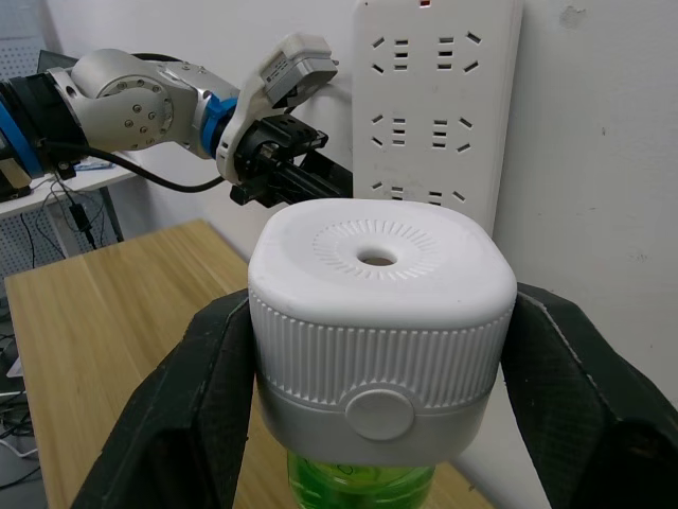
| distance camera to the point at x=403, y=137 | 10.2 in |
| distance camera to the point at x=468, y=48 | 8.4 in |
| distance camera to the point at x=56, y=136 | 10.4 in |
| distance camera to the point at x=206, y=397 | 2.4 in |
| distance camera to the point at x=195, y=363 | 2.6 in |
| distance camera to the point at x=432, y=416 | 3.0 in |
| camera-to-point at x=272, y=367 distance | 3.1 in |
